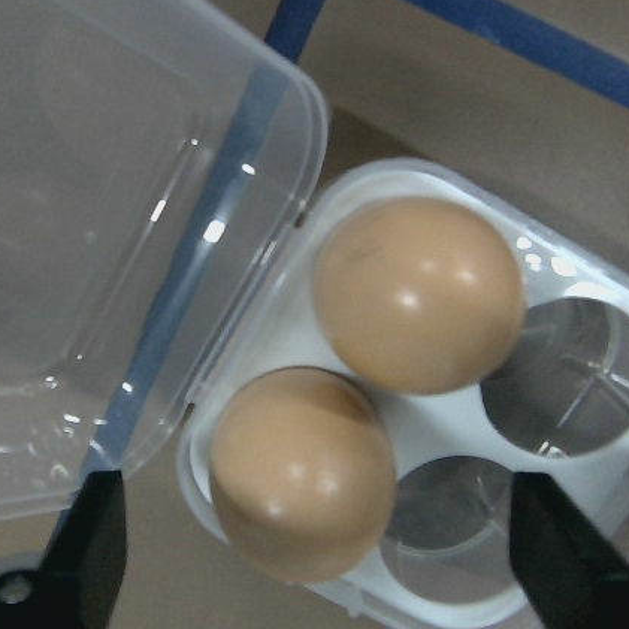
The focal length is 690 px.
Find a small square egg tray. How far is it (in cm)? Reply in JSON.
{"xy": [429, 428], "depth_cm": 16.9}
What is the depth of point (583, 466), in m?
0.168
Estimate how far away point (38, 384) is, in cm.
19.7
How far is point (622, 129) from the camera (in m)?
0.181
